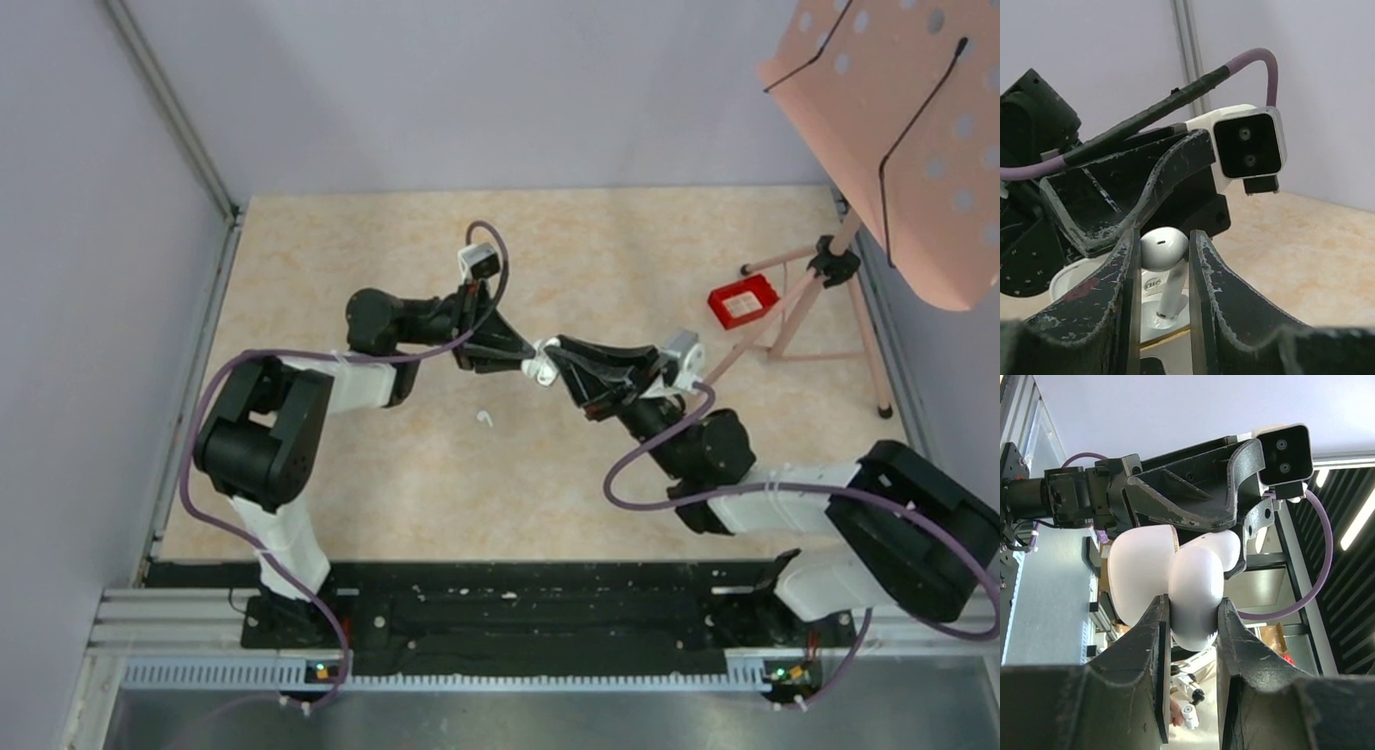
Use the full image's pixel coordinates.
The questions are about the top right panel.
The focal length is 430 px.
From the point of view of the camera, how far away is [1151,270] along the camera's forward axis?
14.0 centimetres

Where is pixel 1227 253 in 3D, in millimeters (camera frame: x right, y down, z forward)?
(61, 103, 668)

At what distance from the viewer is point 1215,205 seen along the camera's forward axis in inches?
10.31

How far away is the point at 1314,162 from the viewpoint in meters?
0.765

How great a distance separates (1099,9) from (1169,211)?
632 millimetres

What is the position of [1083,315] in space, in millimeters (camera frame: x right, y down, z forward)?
(-19, 24, 78)

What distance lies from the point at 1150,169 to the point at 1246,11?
61.7 centimetres

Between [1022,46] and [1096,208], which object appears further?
[1022,46]

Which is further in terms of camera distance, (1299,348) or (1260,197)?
(1260,197)

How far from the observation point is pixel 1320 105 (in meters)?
0.711

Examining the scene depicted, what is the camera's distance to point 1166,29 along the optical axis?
2.813 feet

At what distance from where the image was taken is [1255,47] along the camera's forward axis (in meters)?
0.772

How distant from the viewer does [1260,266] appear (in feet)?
2.037

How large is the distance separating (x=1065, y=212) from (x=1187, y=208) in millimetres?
84

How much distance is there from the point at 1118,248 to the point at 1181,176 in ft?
0.380

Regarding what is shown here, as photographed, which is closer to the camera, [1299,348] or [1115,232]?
[1299,348]

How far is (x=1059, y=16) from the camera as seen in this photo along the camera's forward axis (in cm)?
72.6
